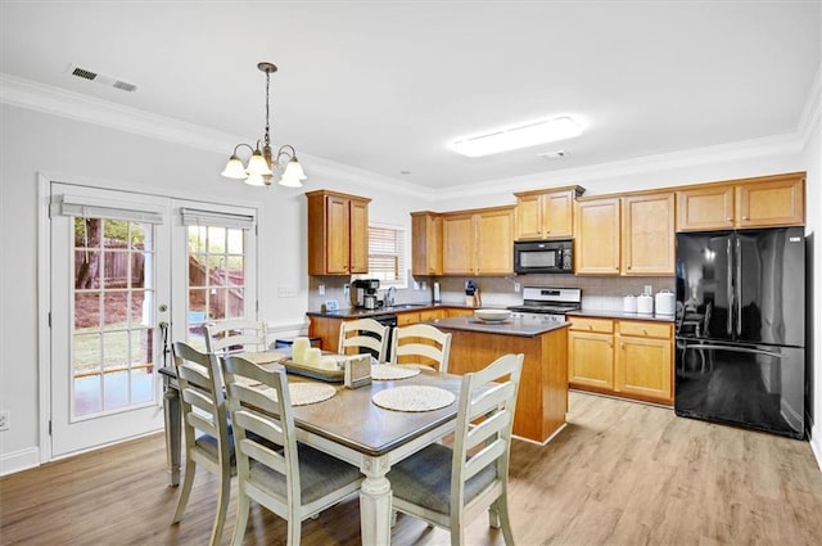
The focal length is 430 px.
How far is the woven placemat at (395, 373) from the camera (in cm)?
238.6
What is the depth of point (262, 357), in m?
2.71
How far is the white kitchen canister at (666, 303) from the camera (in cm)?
448.0
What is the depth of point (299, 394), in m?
2.00
